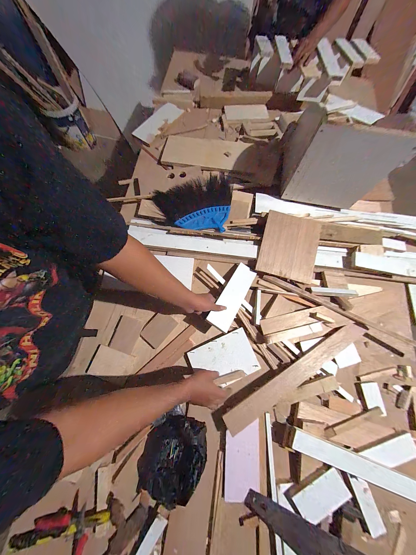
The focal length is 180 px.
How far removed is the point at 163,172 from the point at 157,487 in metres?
1.076

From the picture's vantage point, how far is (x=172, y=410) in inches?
21.95

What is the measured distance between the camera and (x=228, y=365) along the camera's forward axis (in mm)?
593

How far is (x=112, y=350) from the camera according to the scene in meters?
0.607

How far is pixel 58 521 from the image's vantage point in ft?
1.515

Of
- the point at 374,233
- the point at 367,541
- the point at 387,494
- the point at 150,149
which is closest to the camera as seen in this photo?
the point at 367,541

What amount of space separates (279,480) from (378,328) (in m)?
0.566

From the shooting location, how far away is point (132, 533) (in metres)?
0.470

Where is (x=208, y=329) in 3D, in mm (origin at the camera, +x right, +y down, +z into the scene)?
(3, 186, 644)

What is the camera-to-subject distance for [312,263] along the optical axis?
0.681 metres

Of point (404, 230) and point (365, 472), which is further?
point (404, 230)

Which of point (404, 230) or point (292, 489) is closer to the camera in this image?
point (292, 489)

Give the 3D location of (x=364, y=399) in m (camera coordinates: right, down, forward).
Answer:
(0.508, 0.397, 0.579)

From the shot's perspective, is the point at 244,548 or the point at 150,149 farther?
the point at 150,149

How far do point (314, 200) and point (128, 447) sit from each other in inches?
42.28

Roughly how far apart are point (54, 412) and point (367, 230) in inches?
42.67

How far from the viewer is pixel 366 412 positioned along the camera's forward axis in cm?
56.4

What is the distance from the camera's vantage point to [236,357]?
1.970 feet

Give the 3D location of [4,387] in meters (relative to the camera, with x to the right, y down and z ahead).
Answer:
(-0.273, 0.147, 0.240)

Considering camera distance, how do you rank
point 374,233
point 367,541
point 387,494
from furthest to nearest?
point 374,233, point 387,494, point 367,541

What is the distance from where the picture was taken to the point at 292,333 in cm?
59.3

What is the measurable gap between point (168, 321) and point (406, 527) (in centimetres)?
89.9

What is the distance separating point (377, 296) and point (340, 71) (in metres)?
1.070
